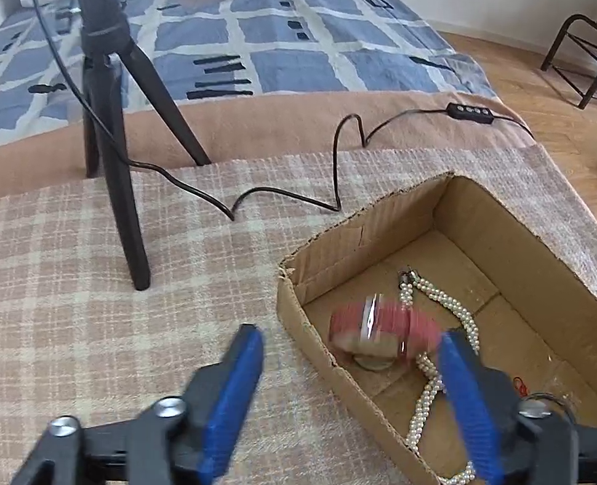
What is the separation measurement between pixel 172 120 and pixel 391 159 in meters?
0.206

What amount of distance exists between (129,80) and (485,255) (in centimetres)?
46.1

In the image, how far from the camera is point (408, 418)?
0.211 metres

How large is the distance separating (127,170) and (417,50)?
0.550m

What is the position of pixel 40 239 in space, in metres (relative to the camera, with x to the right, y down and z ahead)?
(-0.217, -0.001, 0.264)

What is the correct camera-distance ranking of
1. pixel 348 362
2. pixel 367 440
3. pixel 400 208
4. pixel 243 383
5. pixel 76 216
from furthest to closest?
pixel 76 216 > pixel 400 208 > pixel 348 362 > pixel 367 440 > pixel 243 383

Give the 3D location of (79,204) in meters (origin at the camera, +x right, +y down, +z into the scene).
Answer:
(-0.192, -0.032, 0.289)

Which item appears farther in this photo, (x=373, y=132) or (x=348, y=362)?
(x=373, y=132)

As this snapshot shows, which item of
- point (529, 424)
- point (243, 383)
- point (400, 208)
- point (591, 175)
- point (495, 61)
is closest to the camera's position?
point (529, 424)

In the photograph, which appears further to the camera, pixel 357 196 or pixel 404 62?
pixel 404 62

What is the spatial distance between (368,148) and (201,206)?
0.570 ft

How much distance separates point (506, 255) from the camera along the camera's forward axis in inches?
10.18

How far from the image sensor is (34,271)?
0.248 meters

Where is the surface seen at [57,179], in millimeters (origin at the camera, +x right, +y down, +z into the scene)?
(-229, -57, 302)

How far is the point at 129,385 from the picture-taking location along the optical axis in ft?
0.699

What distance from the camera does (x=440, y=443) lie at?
0.661 ft

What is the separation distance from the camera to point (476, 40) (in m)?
1.464

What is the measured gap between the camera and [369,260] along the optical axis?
271mm

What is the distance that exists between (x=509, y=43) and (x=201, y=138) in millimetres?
1886

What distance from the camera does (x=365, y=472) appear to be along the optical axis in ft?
0.637

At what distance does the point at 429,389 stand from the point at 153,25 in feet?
2.135

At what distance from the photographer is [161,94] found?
0.244m

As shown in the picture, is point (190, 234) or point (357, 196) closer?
point (190, 234)
